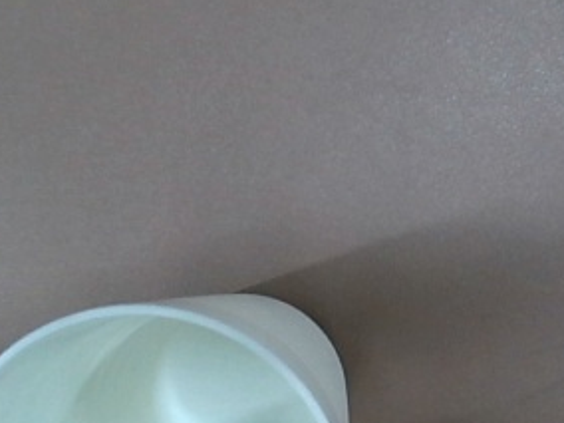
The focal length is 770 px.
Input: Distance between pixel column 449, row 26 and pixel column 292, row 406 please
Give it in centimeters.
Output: Around 11.5 cm.
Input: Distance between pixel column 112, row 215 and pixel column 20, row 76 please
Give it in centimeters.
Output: Around 4.7 cm.
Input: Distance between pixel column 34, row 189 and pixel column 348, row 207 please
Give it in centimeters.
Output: Around 9.0 cm.
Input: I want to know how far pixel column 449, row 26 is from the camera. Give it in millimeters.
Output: Around 210 mm.
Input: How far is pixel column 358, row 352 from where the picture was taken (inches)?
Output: Around 8.6 in.
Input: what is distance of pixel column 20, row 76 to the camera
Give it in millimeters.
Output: Around 234 mm.
